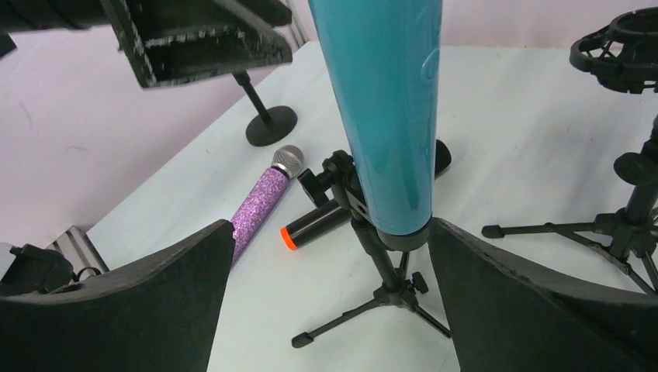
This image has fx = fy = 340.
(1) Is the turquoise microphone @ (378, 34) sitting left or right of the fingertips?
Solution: Confirmed: right.
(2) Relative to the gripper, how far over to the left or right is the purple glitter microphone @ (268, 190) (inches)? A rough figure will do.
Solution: Probably 4 inches to the left.
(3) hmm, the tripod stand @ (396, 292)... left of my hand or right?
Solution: The tripod stand @ (396, 292)? right.
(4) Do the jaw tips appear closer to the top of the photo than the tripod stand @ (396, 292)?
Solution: Yes.
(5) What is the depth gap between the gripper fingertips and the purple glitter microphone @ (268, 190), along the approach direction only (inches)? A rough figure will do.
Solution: Estimated 9 inches.
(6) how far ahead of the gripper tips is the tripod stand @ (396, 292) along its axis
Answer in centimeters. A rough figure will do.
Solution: 4 centimeters from the fingertips.
